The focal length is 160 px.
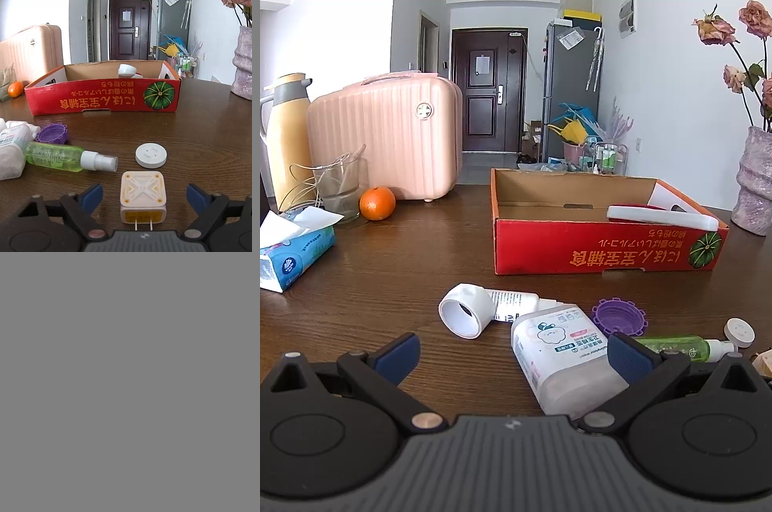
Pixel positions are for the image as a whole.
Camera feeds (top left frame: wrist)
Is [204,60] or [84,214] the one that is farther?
[204,60]

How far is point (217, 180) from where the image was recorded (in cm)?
17.1

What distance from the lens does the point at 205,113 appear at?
12.60 inches

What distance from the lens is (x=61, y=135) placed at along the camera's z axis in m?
0.233

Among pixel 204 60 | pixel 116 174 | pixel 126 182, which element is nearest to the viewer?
pixel 126 182

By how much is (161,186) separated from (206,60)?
177.1 centimetres

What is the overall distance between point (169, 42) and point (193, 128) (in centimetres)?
257.0

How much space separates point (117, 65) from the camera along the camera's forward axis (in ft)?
1.614

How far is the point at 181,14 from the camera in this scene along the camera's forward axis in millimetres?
2276

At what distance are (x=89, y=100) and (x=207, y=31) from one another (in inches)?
70.67

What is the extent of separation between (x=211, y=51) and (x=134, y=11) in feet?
11.543

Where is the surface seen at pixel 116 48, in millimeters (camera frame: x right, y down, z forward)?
(-335, -2293, 4447)

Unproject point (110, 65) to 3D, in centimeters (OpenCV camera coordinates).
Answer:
(-5.2, -19.1, 49.4)

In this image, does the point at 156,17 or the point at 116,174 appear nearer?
the point at 116,174

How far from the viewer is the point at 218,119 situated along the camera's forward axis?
0.991ft

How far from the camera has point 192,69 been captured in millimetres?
1849

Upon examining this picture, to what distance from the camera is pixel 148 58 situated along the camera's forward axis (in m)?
4.270
